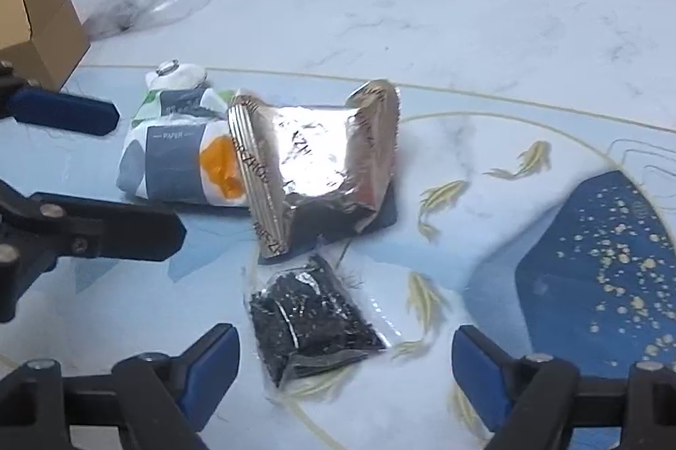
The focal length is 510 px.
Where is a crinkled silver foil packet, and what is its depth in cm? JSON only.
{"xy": [315, 166], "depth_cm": 26.3}
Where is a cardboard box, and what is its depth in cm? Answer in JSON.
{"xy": [24, 22], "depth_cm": 38.4}
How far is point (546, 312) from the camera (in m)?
0.244
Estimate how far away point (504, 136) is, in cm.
32.8
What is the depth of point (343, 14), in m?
0.457
